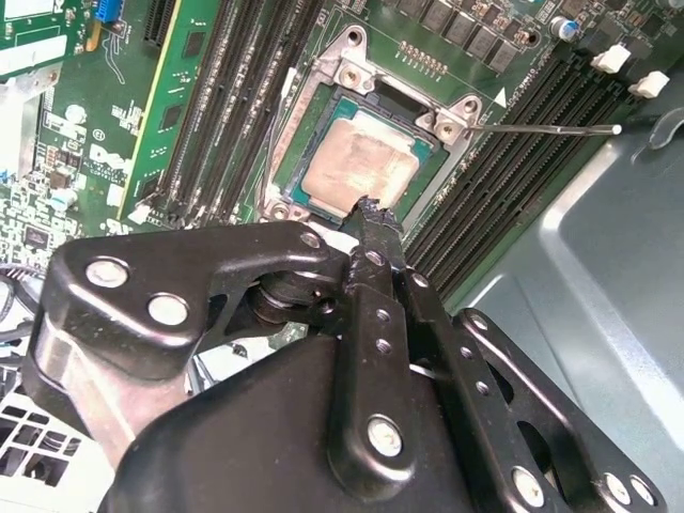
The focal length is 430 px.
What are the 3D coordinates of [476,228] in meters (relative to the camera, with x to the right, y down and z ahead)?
(0.068, -0.013, 0.211)

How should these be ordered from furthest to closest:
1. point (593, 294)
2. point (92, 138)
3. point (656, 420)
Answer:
1. point (92, 138)
2. point (593, 294)
3. point (656, 420)

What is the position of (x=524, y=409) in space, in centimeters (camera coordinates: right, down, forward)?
(4.3, 3.7, 9.9)

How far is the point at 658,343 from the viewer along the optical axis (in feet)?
0.451

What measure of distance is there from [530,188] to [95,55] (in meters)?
0.197

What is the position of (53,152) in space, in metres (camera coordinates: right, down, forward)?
(-0.131, -0.047, 0.192)

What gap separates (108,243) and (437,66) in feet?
0.473

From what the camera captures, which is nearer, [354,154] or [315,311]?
[315,311]

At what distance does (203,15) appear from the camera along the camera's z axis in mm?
147

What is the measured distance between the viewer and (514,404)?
3.97 inches

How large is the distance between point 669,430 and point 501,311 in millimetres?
92

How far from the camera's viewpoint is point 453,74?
171 mm

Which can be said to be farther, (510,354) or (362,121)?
(362,121)

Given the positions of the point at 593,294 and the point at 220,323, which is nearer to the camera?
the point at 220,323

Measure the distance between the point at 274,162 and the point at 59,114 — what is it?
3.75 inches

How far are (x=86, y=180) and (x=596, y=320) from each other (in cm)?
23.1

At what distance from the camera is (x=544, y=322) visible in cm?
18.2

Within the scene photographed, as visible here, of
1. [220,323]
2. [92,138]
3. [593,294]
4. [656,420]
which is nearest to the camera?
[220,323]

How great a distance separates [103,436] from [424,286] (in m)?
0.088

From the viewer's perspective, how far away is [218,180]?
197 millimetres

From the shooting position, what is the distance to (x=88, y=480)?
23.0 cm

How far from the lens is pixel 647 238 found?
0.157 metres

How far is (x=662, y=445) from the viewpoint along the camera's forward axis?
123 millimetres
